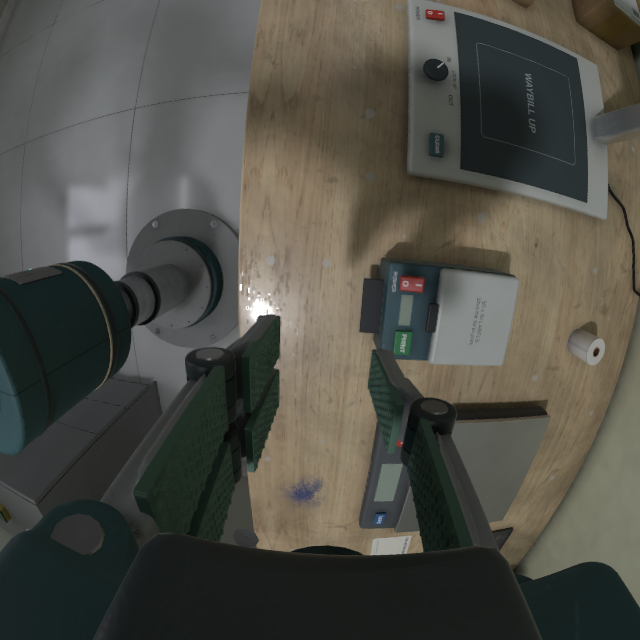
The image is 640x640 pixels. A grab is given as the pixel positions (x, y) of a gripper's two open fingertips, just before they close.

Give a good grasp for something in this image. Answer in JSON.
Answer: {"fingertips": [[414, 62], [450, 85]]}

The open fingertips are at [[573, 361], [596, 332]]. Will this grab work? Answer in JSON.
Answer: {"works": true}

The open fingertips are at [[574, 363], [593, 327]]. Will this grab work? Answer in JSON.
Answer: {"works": true}

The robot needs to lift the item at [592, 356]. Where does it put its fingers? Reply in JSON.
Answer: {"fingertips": [[575, 363], [592, 326]]}

